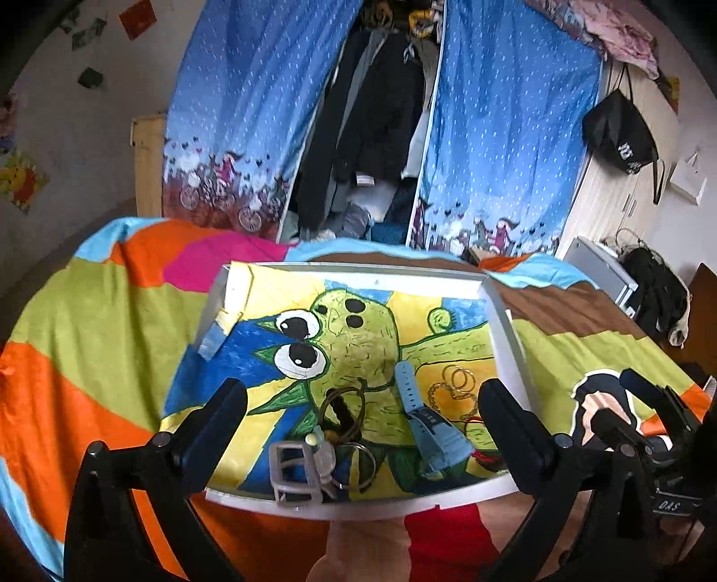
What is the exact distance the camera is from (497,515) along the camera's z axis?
21.2cm

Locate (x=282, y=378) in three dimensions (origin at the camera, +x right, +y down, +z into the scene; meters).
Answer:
(-0.079, 0.078, 0.264)

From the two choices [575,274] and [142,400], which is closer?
[142,400]

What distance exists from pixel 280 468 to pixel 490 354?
26.7 centimetres

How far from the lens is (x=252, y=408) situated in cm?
24.0

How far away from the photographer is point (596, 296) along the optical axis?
48.0 cm

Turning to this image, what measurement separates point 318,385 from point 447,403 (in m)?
0.135

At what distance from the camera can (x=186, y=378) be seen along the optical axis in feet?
0.694

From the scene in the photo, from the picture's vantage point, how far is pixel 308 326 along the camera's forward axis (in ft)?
1.008

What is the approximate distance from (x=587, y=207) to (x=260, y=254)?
1289 millimetres

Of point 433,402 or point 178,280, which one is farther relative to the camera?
point 178,280

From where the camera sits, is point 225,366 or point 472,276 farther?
point 472,276

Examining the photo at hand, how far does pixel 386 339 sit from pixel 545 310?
1.091ft

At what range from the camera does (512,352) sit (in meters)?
0.290

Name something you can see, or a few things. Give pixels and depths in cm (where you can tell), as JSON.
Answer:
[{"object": "blue watch", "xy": [426, 425], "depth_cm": 21.3}, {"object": "shallow white tray", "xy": [507, 331], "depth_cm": 30.7}, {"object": "grey buckle", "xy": [294, 470], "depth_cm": 20.4}, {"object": "black bag", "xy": [621, 130]}, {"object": "colourful bedspread", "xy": [90, 340]}, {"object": "gold chain", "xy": [444, 394]}]

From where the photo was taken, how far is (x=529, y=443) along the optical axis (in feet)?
0.209

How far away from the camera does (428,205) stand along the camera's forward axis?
0.890 metres

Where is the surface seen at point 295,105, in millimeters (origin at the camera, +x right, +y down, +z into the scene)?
(-205, -627, 697)
